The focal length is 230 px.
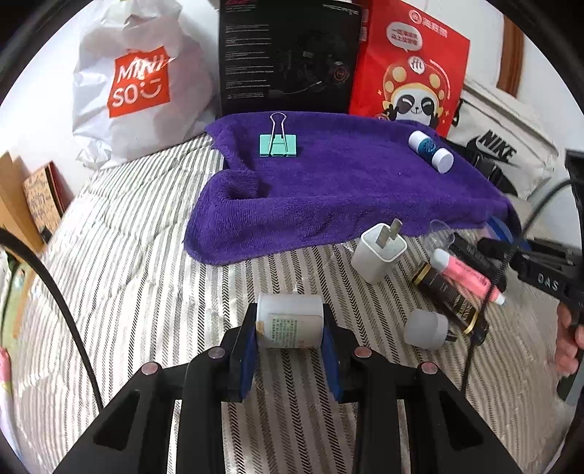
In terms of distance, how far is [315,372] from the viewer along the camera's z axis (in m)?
0.107

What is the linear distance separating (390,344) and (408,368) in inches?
1.97

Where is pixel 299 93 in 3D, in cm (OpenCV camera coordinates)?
(1.7, -24.5, 28.2)

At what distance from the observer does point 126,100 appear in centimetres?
16.7

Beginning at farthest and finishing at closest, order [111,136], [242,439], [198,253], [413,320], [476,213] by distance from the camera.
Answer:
[111,136]
[476,213]
[198,253]
[413,320]
[242,439]

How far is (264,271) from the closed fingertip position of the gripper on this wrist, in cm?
3.2

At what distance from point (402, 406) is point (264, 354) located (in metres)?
0.086

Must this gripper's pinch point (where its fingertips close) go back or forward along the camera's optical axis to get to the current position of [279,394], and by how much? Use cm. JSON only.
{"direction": "back", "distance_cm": 3.2}

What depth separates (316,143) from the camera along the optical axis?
0.879ft

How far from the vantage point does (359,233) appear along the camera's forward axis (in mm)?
162

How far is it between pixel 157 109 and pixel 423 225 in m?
0.320

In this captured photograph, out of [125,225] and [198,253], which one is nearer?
[198,253]

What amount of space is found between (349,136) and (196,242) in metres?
0.264

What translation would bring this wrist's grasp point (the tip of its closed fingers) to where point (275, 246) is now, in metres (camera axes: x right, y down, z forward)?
(-0.008, -0.039, 0.022)

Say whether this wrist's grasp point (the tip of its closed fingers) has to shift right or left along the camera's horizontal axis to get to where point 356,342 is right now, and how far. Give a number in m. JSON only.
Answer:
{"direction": "right", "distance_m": 0.028}

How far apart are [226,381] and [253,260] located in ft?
0.307

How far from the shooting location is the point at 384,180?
22.1cm

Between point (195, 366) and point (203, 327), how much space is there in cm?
5.5

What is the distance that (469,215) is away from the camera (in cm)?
16.8

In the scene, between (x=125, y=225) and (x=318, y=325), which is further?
(x=125, y=225)

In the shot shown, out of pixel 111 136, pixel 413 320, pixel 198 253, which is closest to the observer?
pixel 413 320

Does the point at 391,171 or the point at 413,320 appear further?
the point at 391,171

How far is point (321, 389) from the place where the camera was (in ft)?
0.332

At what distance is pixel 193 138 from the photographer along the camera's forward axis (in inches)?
11.29

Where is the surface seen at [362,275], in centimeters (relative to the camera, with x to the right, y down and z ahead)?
(5.1, 1.5, 14.6)

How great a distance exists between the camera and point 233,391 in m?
0.064

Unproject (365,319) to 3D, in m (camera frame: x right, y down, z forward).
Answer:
(0.048, 0.041, 0.128)
